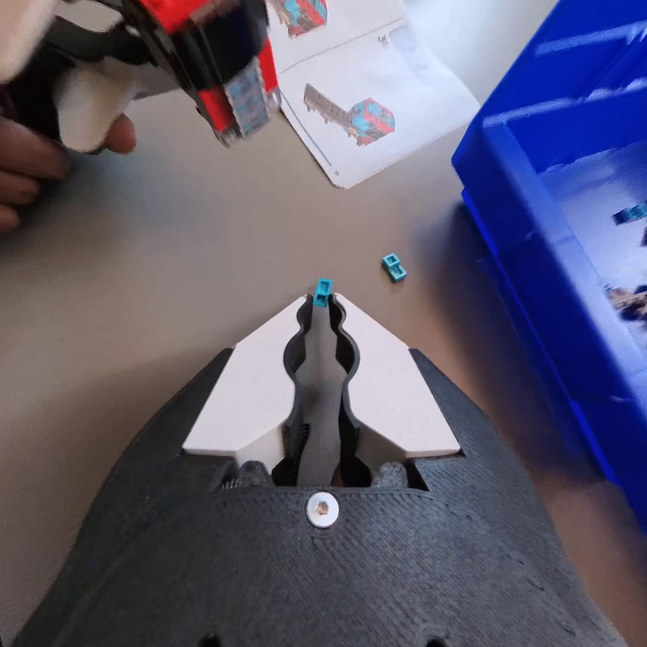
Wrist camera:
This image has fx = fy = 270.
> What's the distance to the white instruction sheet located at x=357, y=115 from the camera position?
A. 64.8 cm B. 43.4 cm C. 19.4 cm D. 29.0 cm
C
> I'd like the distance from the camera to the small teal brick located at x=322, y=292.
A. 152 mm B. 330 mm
A
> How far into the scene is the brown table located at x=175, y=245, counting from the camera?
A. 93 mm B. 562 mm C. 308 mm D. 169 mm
D
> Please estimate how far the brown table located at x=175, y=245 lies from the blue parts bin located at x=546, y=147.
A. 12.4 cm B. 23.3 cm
B
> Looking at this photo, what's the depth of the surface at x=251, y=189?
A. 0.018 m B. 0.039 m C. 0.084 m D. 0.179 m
D
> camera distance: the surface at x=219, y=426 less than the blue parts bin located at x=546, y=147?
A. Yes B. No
A
